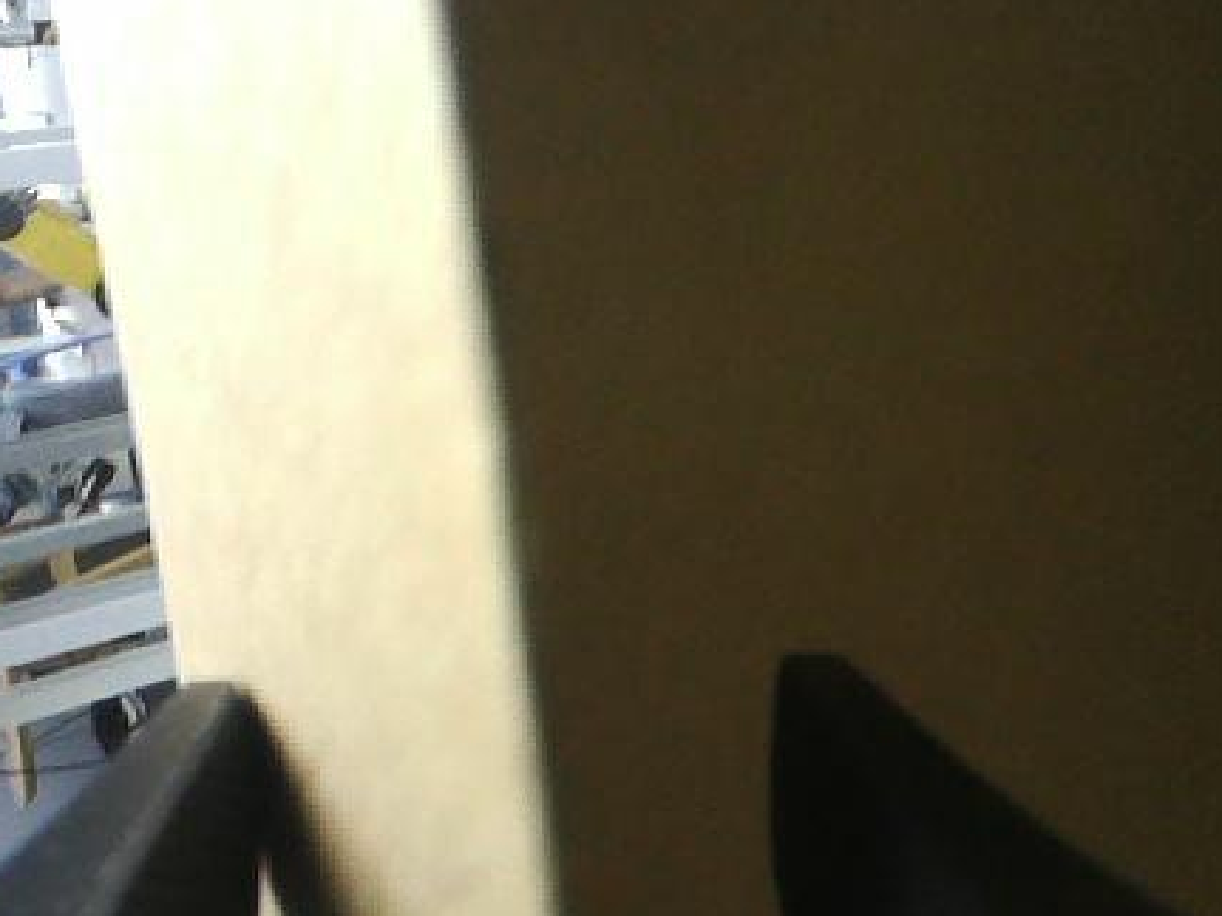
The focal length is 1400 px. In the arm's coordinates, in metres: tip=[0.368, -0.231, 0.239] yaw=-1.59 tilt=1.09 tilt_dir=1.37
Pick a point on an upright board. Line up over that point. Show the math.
Upright board: at (287, 355)
Where the gripper would land: (521, 768)
Gap right in the image ≈ 0.000 m
Gap up in the image ≈ 0.037 m
Image right, in the arm's axes = (cos(yaw), sin(yaw)) = (cos(-1.59), sin(-1.59)) = (-0.019, -1.000)
Image up, in the arm's axes = (-sin(yaw), cos(yaw)) = (1.000, -0.019)
Move = gap right · image right + gap up · image up = 0.000 · (-0.019, -1.000) + 0.037 · (1.000, -0.019) = (0.037, -0.001) m
Target = tip + move = (0.368, -0.231) + (0.037, -0.001) = (0.405, -0.232) m
Distance to move = √(0.037² + (-0.001)²) = 0.037 m
Lined up to begin with (within 0.02 m)? 0.037 ≥ 0.02, so no
